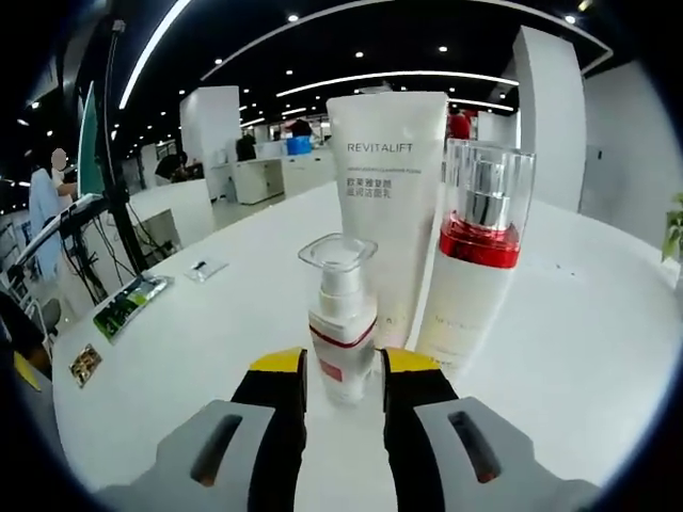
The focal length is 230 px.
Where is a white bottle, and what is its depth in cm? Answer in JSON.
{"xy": [343, 309], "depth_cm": 8.7}
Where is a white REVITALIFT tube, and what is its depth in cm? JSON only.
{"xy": [387, 133], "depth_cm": 8.8}
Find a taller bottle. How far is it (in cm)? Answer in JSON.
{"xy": [489, 178], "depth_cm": 7.2}
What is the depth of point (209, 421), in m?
0.043
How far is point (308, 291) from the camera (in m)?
0.258
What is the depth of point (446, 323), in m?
0.097
